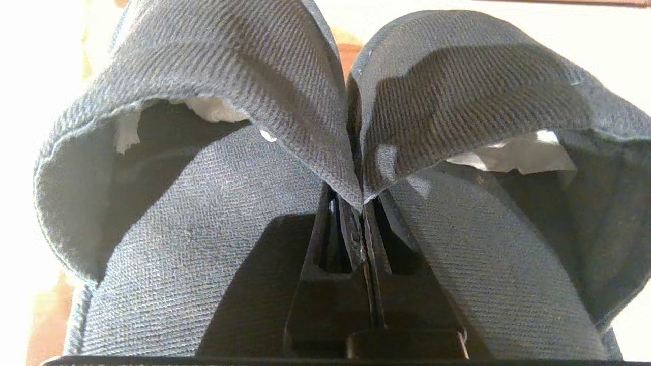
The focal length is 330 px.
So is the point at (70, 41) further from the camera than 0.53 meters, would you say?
no

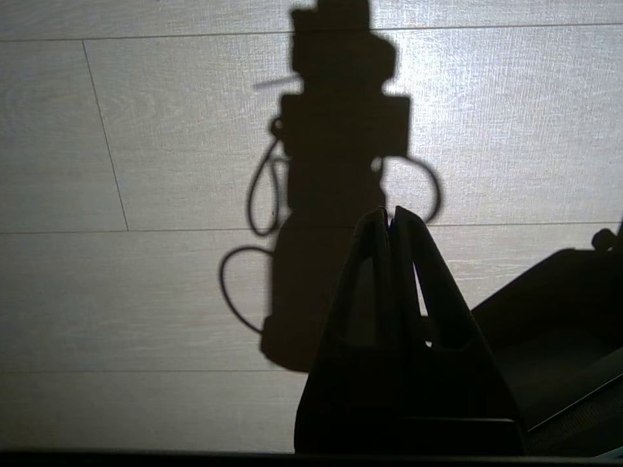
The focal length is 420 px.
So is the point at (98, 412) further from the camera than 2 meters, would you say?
no

